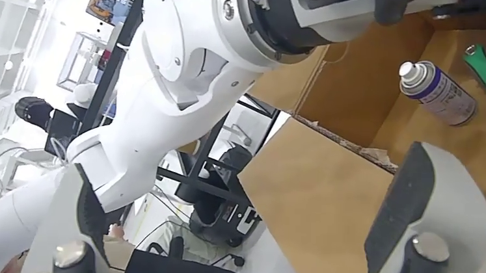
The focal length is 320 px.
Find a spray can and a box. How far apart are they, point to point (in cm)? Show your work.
Spray can: pixel (423, 82), depth: about 35.2 cm
Box: pixel (313, 182), depth: about 33.3 cm
Difference in the image plane: about 17.0 cm
Depth difference = 35.2 - 33.3 = 1.9 cm
Total distance = sqrt(difference in the image plane^2 + depth difference^2) = sqrt(17.0^2 + 1.9^2) = 17.1 cm
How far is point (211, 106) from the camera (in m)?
0.246
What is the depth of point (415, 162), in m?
0.092
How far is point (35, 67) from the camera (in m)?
4.835
